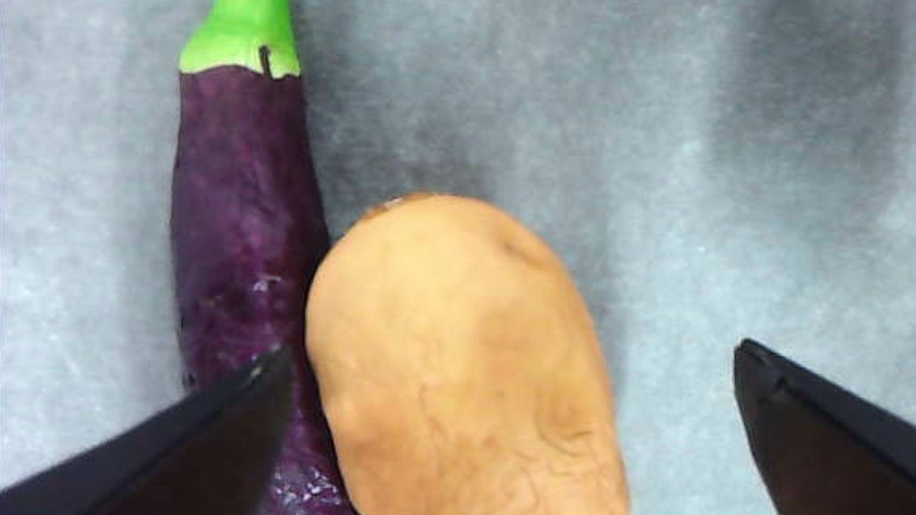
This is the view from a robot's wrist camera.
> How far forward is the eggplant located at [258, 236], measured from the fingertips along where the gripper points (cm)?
approx. 2.9 centimetres
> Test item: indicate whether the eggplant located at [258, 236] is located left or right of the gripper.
left
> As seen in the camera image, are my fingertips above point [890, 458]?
yes
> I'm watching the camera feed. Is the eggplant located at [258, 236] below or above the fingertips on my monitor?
above
